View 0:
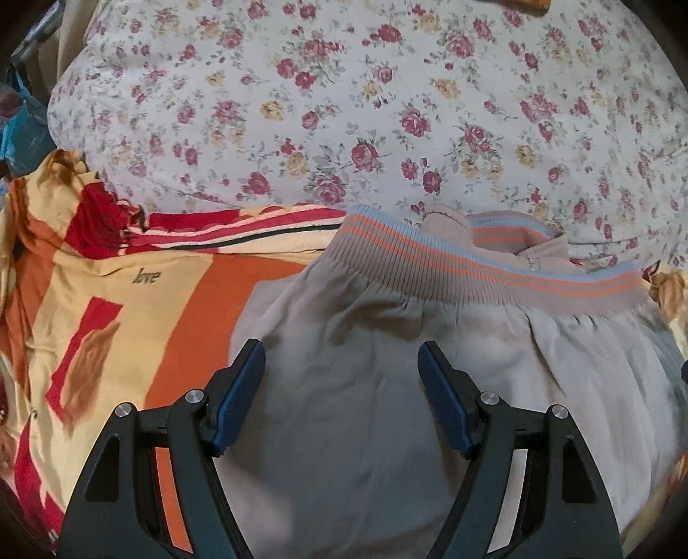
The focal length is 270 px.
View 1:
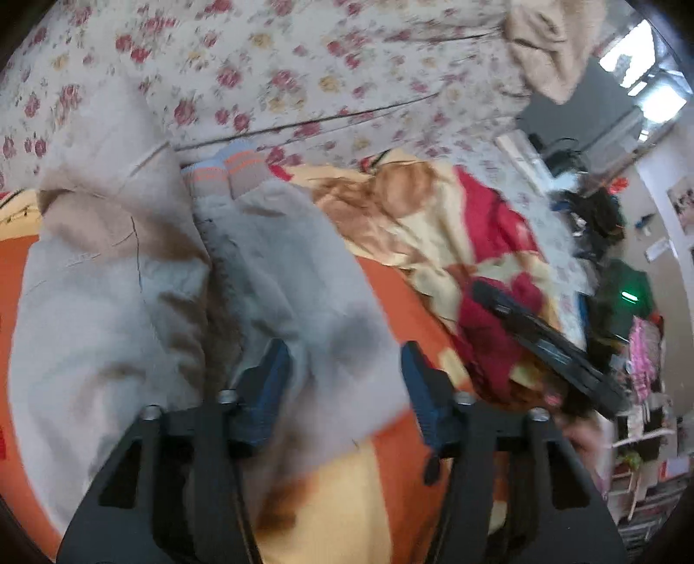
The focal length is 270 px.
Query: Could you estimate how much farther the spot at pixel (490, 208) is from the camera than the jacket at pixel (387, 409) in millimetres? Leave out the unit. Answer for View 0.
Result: 121
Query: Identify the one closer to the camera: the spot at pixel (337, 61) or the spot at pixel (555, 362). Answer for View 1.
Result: spot at pixel (555, 362)
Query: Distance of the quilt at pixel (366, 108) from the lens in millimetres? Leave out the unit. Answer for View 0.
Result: 213
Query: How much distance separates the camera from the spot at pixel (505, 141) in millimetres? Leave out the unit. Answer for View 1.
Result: 447
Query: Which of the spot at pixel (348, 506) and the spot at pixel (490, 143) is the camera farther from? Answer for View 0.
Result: spot at pixel (490, 143)
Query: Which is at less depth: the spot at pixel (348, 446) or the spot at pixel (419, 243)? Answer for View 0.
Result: spot at pixel (348, 446)
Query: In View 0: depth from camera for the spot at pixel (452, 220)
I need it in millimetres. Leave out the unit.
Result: 206
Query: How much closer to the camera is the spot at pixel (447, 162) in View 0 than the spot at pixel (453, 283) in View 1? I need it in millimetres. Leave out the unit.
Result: 91
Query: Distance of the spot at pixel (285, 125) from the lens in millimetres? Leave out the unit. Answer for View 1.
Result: 265
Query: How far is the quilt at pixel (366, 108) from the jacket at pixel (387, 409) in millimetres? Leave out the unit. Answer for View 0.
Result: 247
